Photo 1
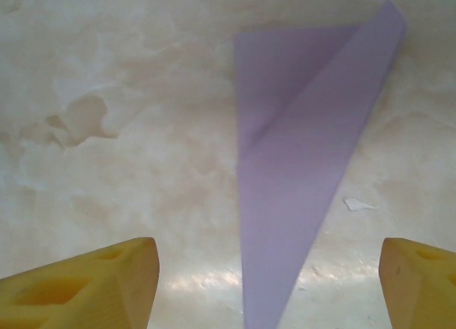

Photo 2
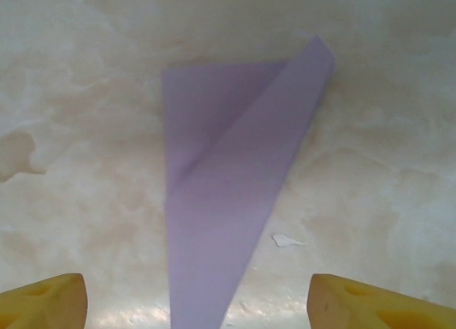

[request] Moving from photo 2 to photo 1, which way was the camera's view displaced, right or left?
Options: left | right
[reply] left
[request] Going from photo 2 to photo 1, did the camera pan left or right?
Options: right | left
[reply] left
